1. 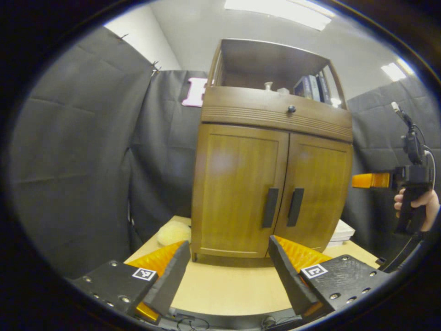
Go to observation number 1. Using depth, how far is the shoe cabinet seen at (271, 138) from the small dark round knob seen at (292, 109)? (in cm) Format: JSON {"estimate_cm": 10.3}
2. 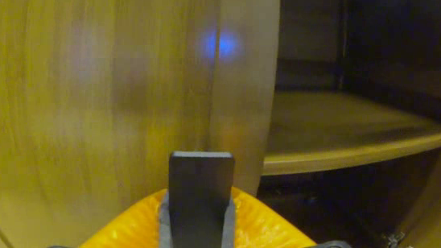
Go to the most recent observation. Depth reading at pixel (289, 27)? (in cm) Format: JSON {"estimate_cm": 36.7}
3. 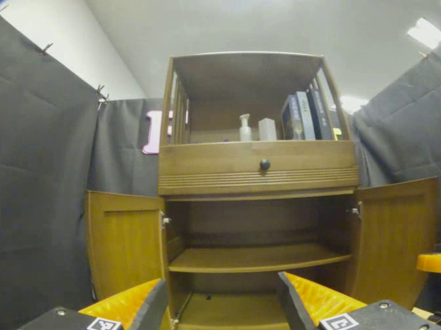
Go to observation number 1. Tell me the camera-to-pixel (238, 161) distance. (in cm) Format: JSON {"estimate_cm": 32.9}
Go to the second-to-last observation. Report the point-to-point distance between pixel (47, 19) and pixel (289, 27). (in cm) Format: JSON {"estimate_cm": 35.1}
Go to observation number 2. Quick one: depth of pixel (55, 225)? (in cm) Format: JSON {"estimate_cm": 15.3}
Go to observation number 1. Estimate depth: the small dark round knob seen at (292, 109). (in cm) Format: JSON {"estimate_cm": 30.2}
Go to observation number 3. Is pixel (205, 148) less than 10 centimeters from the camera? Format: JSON {"estimate": false}
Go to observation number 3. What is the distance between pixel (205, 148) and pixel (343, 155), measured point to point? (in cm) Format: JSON {"estimate_cm": 18.7}
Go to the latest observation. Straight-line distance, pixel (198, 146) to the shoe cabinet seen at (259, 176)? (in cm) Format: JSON {"estimate_cm": 8.9}
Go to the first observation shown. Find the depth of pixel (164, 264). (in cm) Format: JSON {"estimate_cm": 7.8}
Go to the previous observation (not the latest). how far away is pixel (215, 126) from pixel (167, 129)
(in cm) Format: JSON {"estimate_cm": 2.5}
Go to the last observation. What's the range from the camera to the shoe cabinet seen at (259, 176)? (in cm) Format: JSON {"estimate_cm": 25.2}
